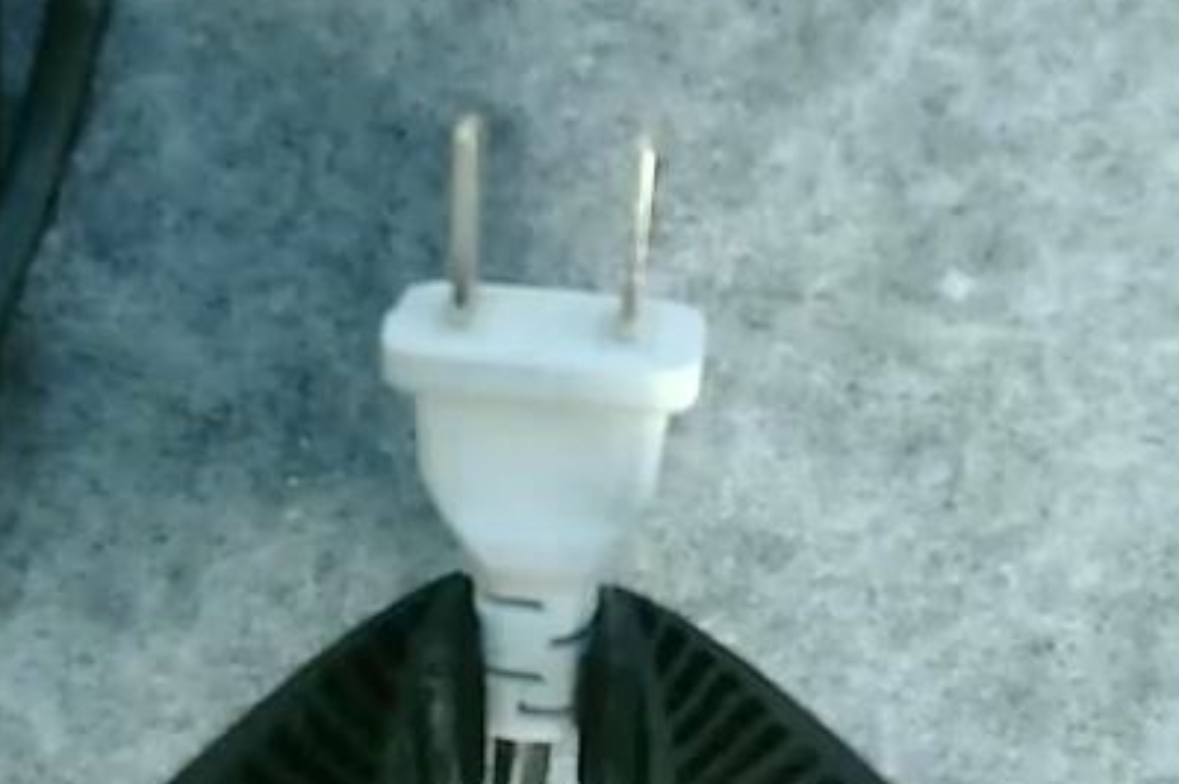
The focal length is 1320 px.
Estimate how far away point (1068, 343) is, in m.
0.150
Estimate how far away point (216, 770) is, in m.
0.098
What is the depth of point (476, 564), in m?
0.120
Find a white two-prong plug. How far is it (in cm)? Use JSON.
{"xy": [549, 393], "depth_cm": 11.1}
